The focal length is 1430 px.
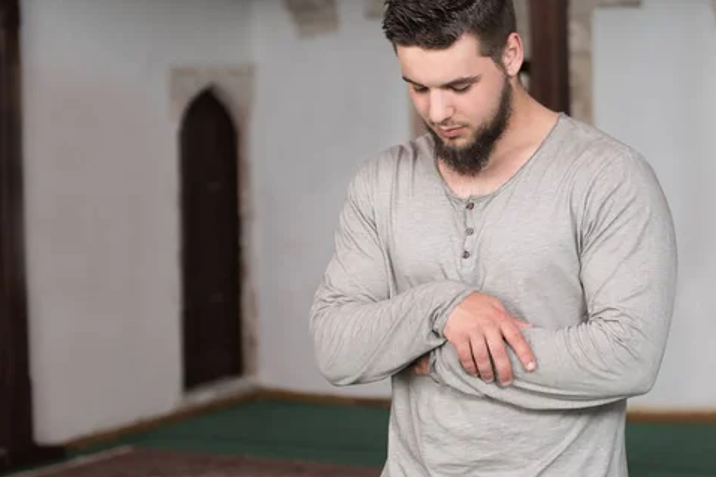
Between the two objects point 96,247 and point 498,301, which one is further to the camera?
point 96,247

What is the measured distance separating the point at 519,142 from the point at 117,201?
6943 mm

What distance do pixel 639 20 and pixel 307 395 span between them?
340 cm

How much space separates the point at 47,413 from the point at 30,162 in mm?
1433

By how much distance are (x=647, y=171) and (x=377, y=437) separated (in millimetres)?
6657

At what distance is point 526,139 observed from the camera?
2.10m

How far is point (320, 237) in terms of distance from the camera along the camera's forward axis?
9810mm

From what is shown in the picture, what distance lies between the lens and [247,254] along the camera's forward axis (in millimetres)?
10108

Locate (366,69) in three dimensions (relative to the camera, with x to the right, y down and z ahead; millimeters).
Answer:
(61, -1142, 9650)

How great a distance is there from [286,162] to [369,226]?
308 inches

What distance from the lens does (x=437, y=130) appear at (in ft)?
6.64

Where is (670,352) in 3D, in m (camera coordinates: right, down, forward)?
(1.92, 0.70, 8.77)

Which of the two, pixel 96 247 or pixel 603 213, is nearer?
pixel 603 213

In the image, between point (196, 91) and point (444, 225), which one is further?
point (196, 91)

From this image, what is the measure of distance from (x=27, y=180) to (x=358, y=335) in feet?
20.6

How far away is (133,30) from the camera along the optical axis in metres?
8.92

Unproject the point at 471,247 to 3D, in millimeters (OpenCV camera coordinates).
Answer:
(165, 13, 2076)

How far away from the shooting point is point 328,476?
24.3 ft

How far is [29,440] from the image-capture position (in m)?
7.90

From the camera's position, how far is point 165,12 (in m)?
9.24

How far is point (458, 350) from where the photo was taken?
1.99 meters
